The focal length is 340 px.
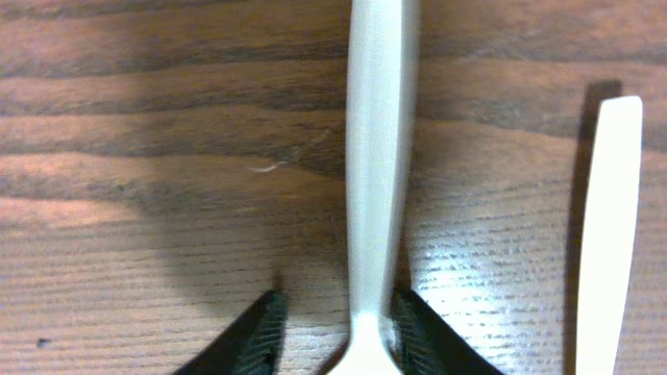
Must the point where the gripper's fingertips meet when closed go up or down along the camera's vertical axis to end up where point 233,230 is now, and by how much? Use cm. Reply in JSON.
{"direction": "up", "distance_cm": 2.2}

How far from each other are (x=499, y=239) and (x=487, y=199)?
0.040 ft

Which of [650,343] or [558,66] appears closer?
[558,66]

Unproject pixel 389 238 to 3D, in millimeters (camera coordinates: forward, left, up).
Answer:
(87, -14, -13)

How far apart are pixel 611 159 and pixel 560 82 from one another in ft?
0.077

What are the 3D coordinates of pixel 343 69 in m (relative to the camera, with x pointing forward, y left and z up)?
(0.079, -0.002, 0.028)

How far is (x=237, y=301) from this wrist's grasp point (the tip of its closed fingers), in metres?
0.028

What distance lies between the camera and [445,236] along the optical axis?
9.1 cm

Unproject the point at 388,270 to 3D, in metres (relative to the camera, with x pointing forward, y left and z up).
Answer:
(0.090, -0.014, -0.022)

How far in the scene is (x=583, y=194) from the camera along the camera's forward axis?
8.6 centimetres

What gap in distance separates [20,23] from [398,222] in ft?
0.336

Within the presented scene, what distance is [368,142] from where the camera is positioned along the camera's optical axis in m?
0.079

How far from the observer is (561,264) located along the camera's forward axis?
92mm

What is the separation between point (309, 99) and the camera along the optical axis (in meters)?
0.081

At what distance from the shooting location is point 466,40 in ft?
0.250

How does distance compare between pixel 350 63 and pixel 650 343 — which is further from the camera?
pixel 650 343

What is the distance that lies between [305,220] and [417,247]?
0.031 metres

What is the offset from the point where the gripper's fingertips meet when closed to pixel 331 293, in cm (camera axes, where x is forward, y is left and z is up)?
(0.2, 0.0, 0.4)

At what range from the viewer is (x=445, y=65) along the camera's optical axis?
7.8 centimetres

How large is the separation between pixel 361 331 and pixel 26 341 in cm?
10.6

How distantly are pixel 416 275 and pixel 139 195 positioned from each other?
0.258 feet

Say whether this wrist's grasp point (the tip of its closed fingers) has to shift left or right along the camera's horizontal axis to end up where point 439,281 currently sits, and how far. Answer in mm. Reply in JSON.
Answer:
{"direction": "right", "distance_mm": 30}

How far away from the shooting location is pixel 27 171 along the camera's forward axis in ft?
0.294

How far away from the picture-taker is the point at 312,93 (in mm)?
81
